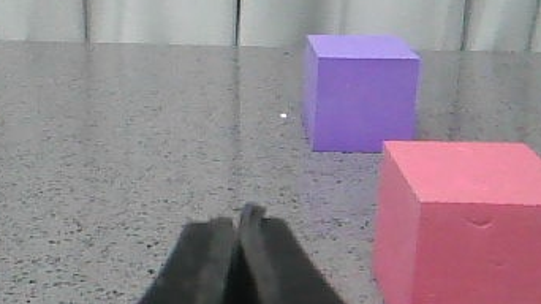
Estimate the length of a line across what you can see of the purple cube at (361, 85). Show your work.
True span ≈ 7.3 cm
Opposite edges: (361, 35), (361, 151)
Apparent span = 151 − 35 = 116 px
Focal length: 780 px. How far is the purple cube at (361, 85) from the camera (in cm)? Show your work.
Depth = focal length × true span ÷ apparent span = 780 × 7.3 ÷ 116 = 49.1 cm
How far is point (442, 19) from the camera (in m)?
0.70
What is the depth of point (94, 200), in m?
0.40
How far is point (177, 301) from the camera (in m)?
0.09
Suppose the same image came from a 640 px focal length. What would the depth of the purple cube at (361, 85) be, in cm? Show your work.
Depth = focal length × true span ÷ apparent span = 640 × 7.3 ÷ 116 = 40.3 cm
